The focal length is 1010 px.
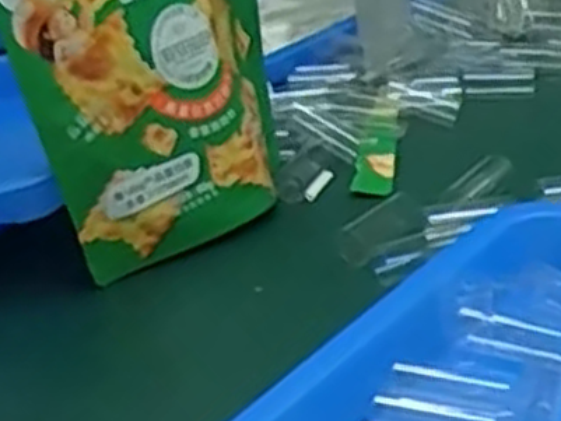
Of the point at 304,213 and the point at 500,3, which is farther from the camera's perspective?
the point at 500,3

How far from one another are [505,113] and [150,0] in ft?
0.901

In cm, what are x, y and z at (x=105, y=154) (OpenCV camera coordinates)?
(-8.6, -2.8, 51.0)

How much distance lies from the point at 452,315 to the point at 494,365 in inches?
1.15

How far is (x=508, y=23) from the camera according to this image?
2.521 feet

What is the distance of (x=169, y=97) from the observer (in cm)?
51.9

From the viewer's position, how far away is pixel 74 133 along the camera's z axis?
1.622 ft

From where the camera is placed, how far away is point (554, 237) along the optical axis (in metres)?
0.463

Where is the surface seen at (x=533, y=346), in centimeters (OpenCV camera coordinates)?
(10.5, 5.7, 41.5)

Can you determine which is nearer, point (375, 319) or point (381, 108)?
point (375, 319)

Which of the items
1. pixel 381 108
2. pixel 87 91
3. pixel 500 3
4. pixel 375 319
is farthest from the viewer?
pixel 500 3

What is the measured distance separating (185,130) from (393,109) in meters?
0.206

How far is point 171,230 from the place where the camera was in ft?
1.759

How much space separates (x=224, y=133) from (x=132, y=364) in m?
0.132

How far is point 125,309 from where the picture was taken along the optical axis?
20.38 inches

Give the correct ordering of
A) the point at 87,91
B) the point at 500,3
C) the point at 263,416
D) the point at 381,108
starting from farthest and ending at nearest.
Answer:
the point at 500,3 > the point at 381,108 > the point at 87,91 > the point at 263,416

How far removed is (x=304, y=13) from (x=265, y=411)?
50.2 cm

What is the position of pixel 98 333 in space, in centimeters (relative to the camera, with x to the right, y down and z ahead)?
(-8.8, 6.0, 50.7)

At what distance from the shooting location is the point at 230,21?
0.571 m

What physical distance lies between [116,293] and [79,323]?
2.6cm

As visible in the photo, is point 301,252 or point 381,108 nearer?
point 301,252

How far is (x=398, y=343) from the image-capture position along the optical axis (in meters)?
0.411

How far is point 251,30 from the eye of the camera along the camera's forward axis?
59.5 centimetres
